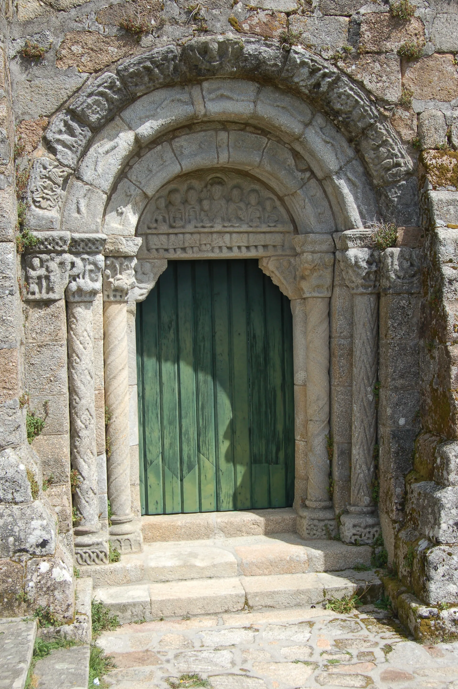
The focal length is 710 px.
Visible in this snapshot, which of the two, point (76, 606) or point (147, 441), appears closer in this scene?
point (76, 606)

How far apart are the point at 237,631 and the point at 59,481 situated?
5.06 ft

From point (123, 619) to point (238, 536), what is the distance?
3.91 ft

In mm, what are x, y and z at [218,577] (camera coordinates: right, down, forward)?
(-77, 1688, 5145)

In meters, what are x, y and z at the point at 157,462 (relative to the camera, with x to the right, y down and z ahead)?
(-0.57, 0.94, 5.65)

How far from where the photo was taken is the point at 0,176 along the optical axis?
14.2ft

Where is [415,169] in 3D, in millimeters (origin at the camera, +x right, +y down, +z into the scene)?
(1348, -1261, 5112)

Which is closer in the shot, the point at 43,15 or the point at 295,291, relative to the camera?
the point at 43,15

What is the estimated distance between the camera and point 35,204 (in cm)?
471

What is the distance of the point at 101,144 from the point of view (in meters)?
4.87

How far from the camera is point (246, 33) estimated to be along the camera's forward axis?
485 cm

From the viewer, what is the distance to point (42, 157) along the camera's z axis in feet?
15.4

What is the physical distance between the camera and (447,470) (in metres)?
4.58

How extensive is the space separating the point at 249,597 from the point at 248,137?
10.8ft

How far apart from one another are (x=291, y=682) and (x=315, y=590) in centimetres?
99

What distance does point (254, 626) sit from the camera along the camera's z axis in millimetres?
4716

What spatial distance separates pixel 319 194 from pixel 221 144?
825 millimetres

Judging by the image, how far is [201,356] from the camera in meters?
5.69

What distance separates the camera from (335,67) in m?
4.95

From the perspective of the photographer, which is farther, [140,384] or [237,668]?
[140,384]

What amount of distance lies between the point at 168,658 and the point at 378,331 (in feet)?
8.78
